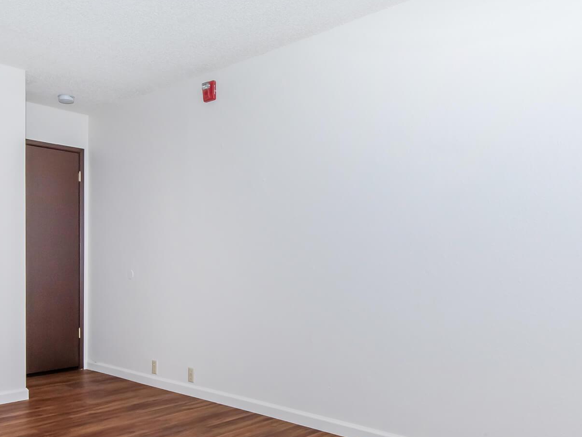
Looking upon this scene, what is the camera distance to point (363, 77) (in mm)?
3890

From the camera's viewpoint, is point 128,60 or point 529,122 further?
point 128,60

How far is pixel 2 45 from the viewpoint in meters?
4.06

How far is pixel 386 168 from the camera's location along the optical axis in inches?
147

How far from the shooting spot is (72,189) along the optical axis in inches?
226

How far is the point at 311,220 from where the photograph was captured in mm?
4079

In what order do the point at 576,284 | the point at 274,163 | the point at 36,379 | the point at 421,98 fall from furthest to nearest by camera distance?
the point at 36,379 → the point at 274,163 → the point at 421,98 → the point at 576,284

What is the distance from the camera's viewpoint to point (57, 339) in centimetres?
553

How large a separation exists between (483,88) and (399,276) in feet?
3.90

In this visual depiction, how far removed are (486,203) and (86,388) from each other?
3711 millimetres

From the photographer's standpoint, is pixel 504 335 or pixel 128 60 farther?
pixel 128 60

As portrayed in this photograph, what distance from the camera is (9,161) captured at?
14.7 feet

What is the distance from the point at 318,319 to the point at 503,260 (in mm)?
1318

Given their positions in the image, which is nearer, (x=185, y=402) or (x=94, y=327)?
(x=185, y=402)

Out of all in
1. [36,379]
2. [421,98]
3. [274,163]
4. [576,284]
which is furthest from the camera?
[36,379]

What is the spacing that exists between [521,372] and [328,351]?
4.10 feet

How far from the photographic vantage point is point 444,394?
3.38m

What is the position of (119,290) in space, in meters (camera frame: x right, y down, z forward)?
(-1.75, 0.74, 5.49)

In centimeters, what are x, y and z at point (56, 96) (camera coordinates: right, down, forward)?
(-227, -117, 531)

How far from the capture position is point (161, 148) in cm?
519

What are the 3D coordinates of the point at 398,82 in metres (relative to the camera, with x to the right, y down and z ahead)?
(0.66, -0.84, 3.72)

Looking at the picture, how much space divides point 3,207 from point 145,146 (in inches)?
57.5

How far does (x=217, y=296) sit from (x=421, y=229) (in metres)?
1.88
